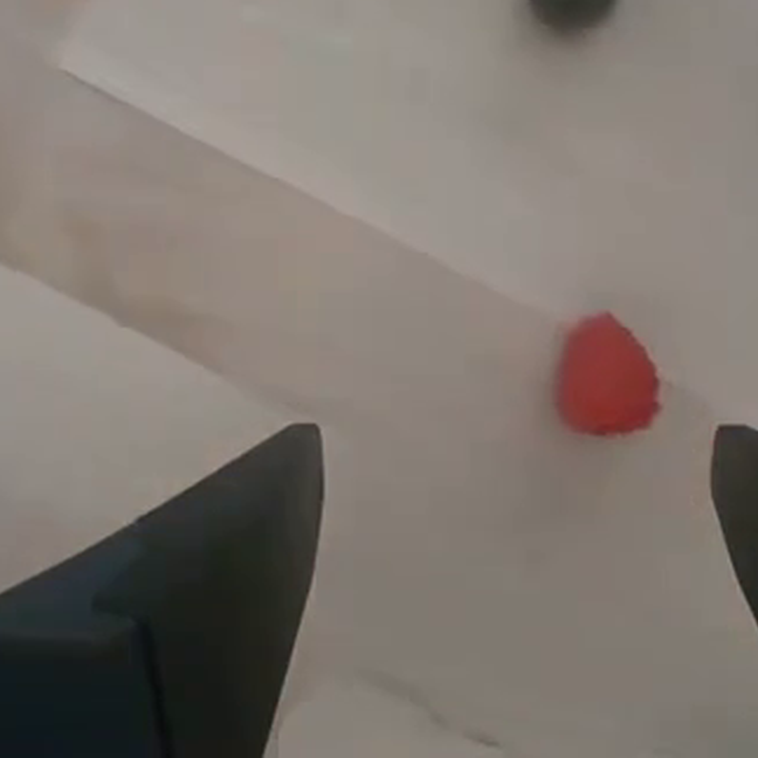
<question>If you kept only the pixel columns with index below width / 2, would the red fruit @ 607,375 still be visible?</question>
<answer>no</answer>
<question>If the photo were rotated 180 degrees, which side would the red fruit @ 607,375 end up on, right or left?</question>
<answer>left</answer>
